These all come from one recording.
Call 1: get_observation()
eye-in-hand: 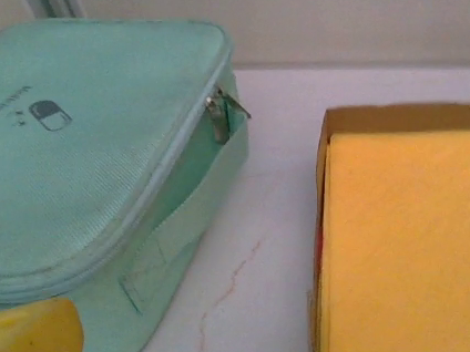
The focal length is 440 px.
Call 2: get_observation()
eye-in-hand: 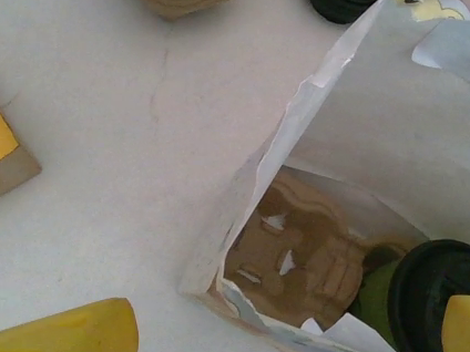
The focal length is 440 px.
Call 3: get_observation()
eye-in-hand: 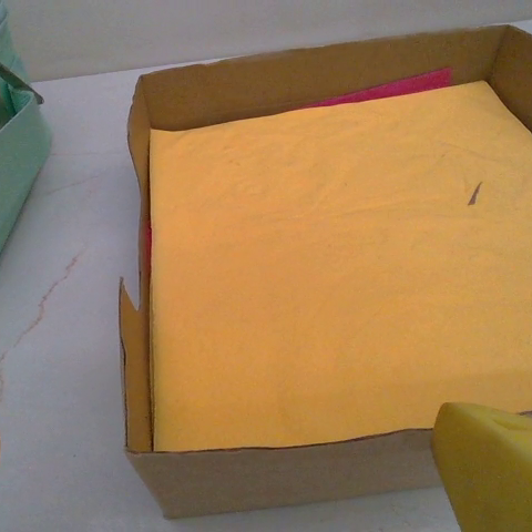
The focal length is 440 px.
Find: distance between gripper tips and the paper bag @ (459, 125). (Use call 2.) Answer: 168 mm
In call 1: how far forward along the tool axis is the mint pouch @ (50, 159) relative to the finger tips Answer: 154 mm
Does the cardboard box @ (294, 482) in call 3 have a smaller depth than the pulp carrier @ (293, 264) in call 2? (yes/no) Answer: yes
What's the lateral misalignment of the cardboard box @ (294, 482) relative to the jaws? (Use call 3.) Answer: 23 mm right
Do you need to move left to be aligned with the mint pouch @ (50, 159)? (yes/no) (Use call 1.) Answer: yes
